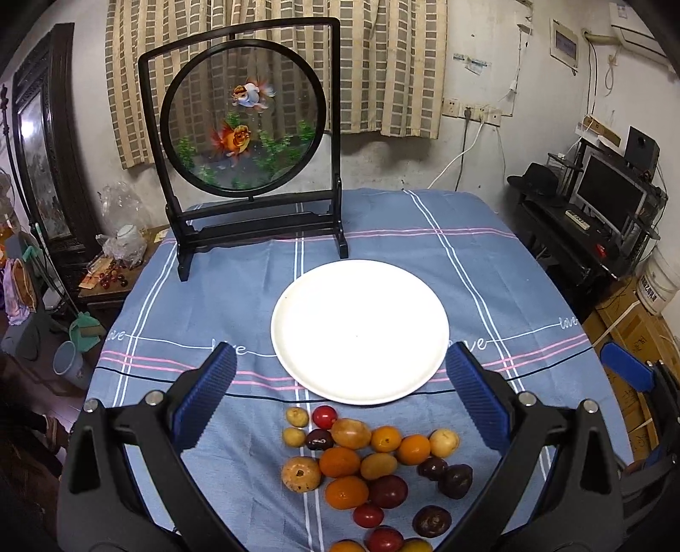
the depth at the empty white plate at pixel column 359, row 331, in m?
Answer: 0.384 m.
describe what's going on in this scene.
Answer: two dark gripper arms with blue pads reach over a cloth-covered table holding a round white plate and a scattering of small fruits. a framed round panel with goldfish on it stands at the back. around the room there's a patterned curtain, a computer desk on the right and some clutter on the left.
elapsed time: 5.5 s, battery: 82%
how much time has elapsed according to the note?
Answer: 5.5 s
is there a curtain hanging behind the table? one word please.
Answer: yes
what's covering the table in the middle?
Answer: it's covered with a blue cloth that has white and pink stripes.
